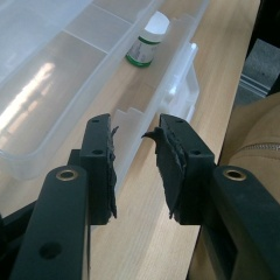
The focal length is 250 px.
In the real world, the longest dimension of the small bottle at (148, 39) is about 63 millimeters.
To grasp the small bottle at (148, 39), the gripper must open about 25 millimeters.
